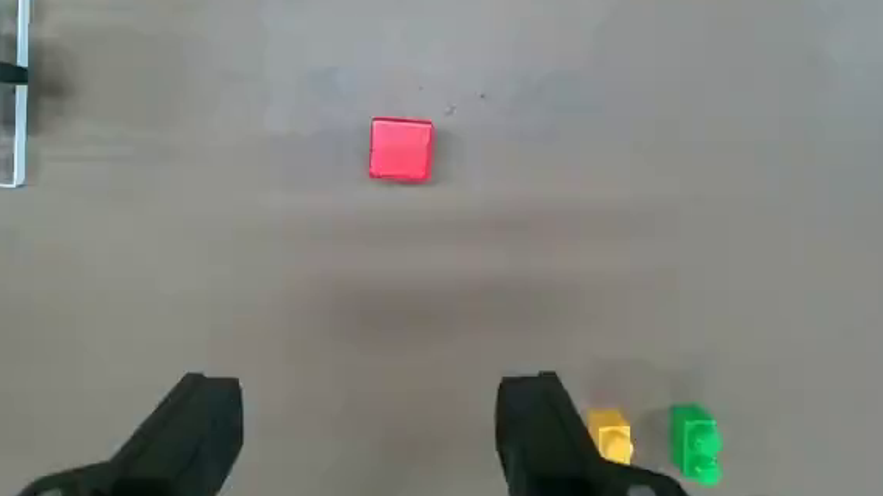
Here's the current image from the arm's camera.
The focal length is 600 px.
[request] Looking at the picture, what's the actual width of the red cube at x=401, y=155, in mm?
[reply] Probably around 54 millimeters.
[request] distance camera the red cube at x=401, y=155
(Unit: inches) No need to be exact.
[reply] The camera is 21 inches from the red cube at x=401, y=155.
